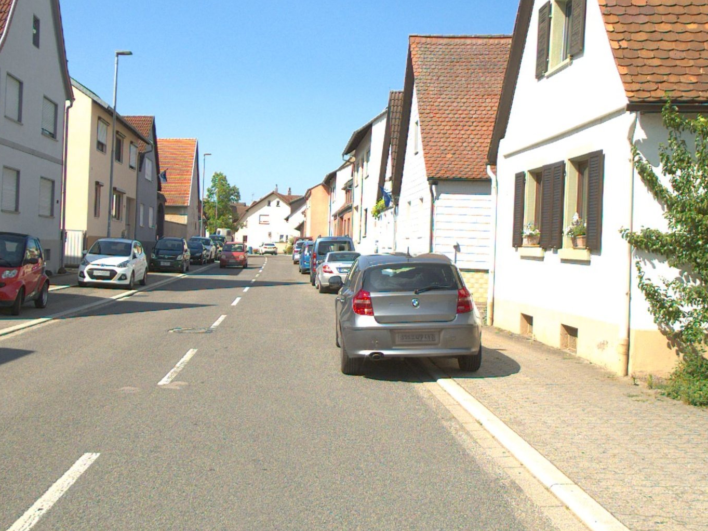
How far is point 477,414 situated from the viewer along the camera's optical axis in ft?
25.8

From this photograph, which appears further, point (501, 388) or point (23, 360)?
point (23, 360)

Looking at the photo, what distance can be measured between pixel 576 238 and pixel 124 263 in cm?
1736

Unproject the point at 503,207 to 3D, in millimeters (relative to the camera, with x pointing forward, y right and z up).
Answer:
(16326, 2880, 1069)

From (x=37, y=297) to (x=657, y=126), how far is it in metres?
13.0

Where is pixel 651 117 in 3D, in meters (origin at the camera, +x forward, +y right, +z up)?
(10.12, 3.54, 1.68)

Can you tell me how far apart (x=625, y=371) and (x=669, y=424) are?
2896 mm

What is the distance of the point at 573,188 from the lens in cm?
1281

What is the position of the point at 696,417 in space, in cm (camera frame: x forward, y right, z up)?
(778, 311, -131)

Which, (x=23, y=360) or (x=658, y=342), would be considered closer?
(x=658, y=342)

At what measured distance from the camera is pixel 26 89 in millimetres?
27039

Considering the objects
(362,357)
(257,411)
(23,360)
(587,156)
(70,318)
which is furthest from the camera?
(70,318)

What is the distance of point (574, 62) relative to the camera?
1276cm

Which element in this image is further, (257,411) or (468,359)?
(468,359)

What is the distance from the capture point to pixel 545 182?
14.9 m

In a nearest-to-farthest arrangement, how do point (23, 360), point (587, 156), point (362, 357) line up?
point (362, 357) → point (23, 360) → point (587, 156)

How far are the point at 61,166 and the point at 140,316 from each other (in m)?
15.9

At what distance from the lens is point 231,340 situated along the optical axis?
13.7 meters

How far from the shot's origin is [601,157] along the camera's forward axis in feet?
37.4

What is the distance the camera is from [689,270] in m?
10.0

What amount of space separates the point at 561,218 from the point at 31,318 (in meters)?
10.2

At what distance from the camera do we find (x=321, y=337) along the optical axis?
559 inches

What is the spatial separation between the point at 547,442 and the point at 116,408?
388 cm
